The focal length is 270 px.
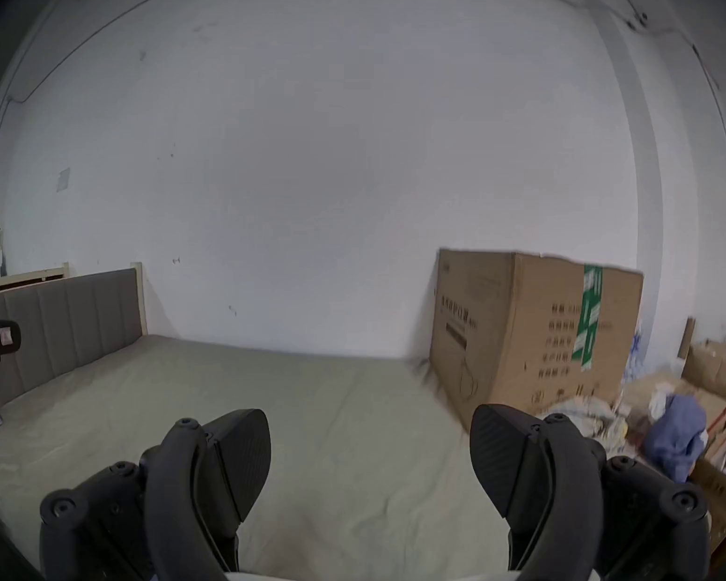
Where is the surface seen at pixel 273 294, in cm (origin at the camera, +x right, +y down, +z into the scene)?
(-39.8, 1.9, 114.5)

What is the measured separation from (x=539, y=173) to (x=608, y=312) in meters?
0.854

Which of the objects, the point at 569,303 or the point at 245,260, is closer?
the point at 569,303

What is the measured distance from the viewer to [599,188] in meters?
1.053

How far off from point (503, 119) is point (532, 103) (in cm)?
25.1

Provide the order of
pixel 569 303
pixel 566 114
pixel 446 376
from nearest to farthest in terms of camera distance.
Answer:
1. pixel 569 303
2. pixel 446 376
3. pixel 566 114

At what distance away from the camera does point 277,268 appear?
44.41 inches

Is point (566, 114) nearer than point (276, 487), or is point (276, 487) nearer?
point (276, 487)

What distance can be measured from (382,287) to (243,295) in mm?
633

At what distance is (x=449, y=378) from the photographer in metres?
0.872

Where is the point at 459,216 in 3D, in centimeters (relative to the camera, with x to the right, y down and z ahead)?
(42.3, -32.7, 109.4)

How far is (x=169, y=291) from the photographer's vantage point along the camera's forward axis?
3.736ft

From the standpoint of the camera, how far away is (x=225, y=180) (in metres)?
1.062

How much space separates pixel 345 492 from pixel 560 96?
1976 mm

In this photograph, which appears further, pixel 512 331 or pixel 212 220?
pixel 212 220

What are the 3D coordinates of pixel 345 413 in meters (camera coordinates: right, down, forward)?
(-0.054, 0.360, 0.726)

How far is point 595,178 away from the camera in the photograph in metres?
1.042

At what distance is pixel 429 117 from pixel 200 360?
1.445 metres

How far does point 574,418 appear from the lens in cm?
48.3

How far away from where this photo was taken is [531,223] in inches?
43.11

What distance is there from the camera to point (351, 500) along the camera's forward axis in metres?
0.414

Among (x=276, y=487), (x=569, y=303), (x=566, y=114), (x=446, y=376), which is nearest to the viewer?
(x=276, y=487)

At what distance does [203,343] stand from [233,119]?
1091 mm
